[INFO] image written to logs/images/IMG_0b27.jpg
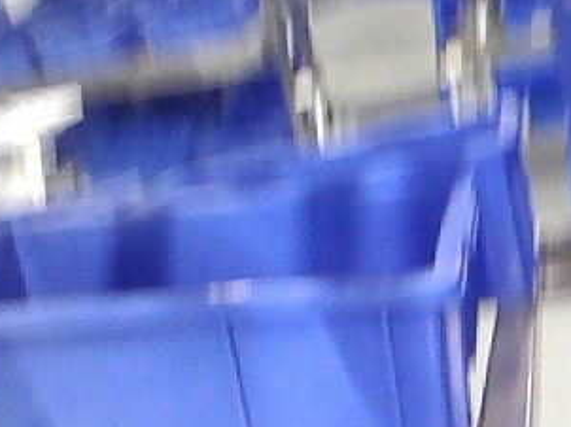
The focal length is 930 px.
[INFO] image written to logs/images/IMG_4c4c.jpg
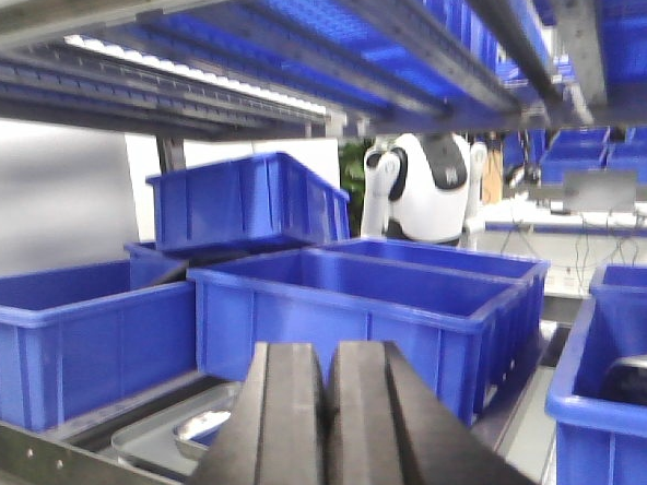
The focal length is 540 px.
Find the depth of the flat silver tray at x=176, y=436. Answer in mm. 724
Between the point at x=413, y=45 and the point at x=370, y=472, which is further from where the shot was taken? point at x=413, y=45
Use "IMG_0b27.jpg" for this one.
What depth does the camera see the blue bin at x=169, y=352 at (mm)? 602
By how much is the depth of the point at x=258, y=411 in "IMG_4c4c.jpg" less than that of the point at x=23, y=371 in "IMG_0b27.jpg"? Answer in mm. 536
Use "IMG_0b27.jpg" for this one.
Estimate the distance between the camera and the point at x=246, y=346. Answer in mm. 584
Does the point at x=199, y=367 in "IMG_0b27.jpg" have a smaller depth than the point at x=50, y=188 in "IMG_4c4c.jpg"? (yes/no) yes
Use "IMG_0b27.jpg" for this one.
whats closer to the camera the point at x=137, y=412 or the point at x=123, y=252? point at x=137, y=412
